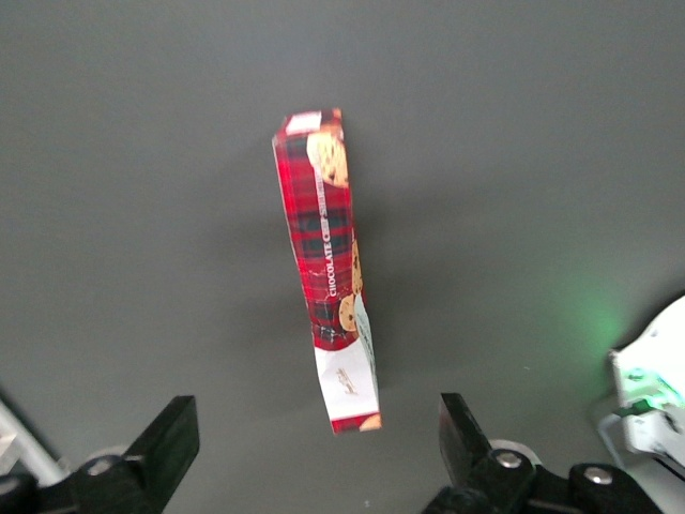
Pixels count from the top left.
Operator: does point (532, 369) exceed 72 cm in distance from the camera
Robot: No.
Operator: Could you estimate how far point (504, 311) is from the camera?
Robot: Roughly 44.5 cm.
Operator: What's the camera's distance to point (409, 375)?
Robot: Roughly 47.5 cm.
